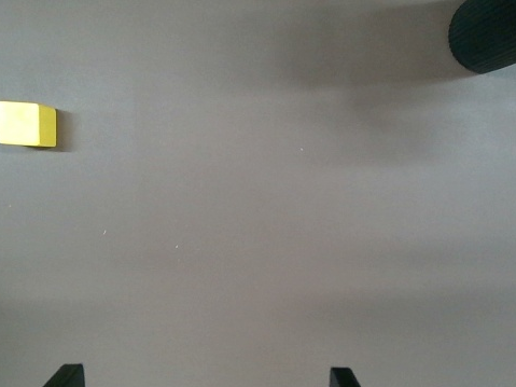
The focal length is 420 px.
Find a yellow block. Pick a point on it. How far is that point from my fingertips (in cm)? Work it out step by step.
Where the fingertips would meet: at (211, 377), depth ≈ 16.4 cm
Yellow block: at (27, 124), depth ≈ 48.5 cm
Ahead = object depth − fingertip depth = 48.5 − 16.4 = 32.1 cm
Right of the fingertips ≈ -23.7 cm
Down from the fingertips ≈ -17.9 cm
Straight-line distance = √(ahead² + right² + down²) = √(32.1² + (-23.7)² + (-17.9)²) = 43.7 cm
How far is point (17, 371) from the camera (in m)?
0.586
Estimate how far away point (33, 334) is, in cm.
57.7
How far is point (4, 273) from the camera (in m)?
0.565
